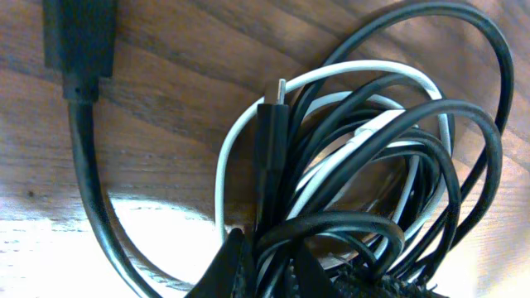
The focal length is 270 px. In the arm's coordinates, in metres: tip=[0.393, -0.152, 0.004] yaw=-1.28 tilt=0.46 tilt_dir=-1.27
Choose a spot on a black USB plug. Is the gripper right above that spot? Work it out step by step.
Black USB plug: pixel (273, 110)
Going straight down, the gripper lands at: (249, 221)
Error right in the image ≈ 0.002 m
Error up in the image ≈ 0.049 m
Image right, in the arm's axes = (cos(yaw), sin(yaw)) = (cos(-1.28), sin(-1.28)) = (0.287, -0.958)
Image up, in the arm's axes = (-sin(yaw), cos(yaw)) = (0.958, 0.287)
Move = error right * image right + error up * image up = 0.002 * (0.287, -0.958) + 0.049 * (0.958, 0.287) = (0.048, 0.012) m
Goal = tip + move = (0.393, -0.152) + (0.048, 0.012) = (0.441, -0.140) m
Length of the move = sqrt(0.048^2 + 0.012^2) = 0.049 m
Lined up (within 0.02 m)? 0.049 >= 0.02, so no
